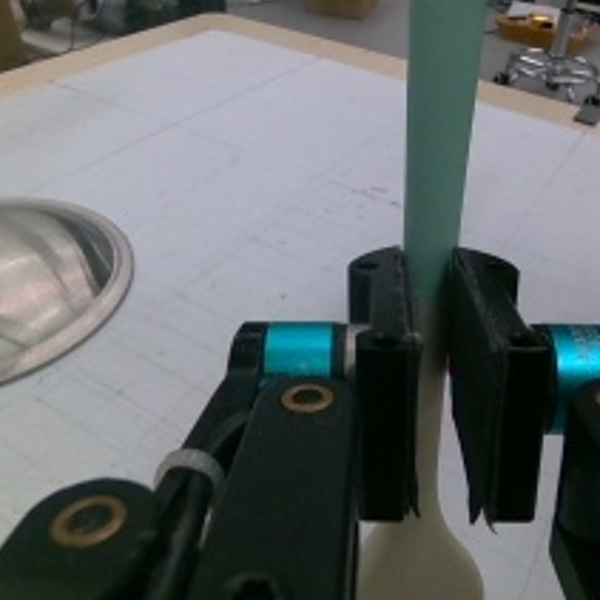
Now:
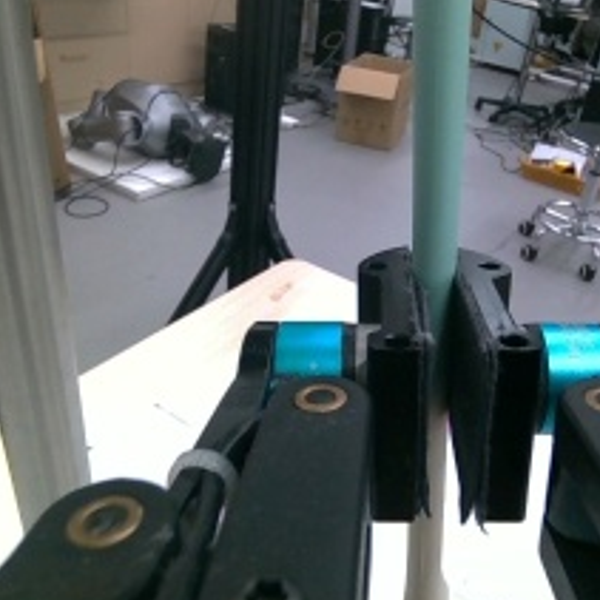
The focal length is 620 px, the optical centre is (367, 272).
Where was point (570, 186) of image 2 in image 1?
[547, 40]
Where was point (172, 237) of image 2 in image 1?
hidden
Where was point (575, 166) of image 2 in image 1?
[553, 20]
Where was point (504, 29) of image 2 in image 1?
out of view
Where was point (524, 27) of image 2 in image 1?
out of view
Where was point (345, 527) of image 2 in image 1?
on the gripper
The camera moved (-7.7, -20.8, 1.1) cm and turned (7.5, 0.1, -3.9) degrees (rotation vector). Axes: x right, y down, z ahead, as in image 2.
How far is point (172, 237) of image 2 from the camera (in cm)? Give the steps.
Same point in image 1: hidden, so can't triangulate
Depth ≈ 201.5 cm
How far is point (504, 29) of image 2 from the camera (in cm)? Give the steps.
Same point in image 1: out of view, so can't triangulate
Depth ≈ 376.3 cm
